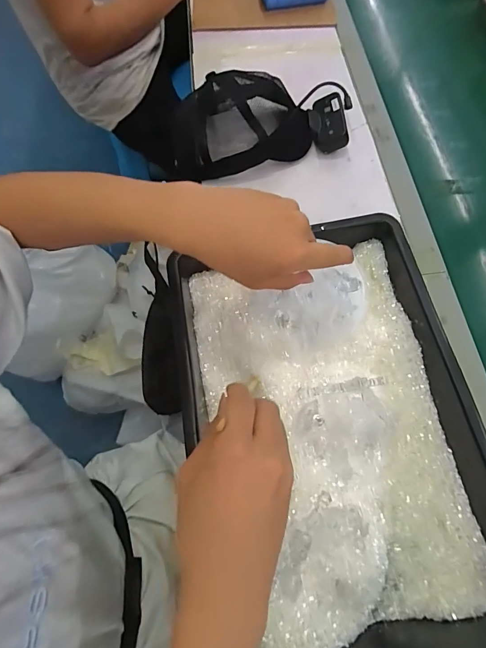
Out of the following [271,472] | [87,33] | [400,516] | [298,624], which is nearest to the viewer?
[271,472]

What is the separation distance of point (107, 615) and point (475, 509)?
1.130 feet

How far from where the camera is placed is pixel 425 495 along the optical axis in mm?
360

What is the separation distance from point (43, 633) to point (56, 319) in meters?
0.728

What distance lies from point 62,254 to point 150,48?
532 millimetres

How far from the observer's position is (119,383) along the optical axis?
0.945 meters

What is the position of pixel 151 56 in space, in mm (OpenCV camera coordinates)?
(-216, -645, 839)

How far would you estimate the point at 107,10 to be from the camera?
0.613 meters

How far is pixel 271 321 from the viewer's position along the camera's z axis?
420 millimetres

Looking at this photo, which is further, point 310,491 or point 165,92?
point 165,92

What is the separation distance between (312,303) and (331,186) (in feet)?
0.890

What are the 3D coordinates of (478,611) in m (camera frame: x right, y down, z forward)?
(0.209, 0.251, 0.314)

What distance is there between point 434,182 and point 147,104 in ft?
2.272

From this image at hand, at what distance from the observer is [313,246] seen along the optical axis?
27.6cm

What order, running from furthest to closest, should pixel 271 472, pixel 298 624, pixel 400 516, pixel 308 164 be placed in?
pixel 308 164, pixel 400 516, pixel 298 624, pixel 271 472

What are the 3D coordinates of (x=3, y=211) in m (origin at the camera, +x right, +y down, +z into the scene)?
(-0.211, -0.102, 0.332)

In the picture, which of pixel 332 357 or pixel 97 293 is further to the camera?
pixel 97 293

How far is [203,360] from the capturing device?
1.343 ft

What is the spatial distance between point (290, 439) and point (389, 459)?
11.0 centimetres

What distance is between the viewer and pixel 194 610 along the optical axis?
0.759 ft

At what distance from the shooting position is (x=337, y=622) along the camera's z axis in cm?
32.6

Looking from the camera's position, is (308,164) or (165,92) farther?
(165,92)

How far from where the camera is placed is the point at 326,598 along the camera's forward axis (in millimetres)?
331
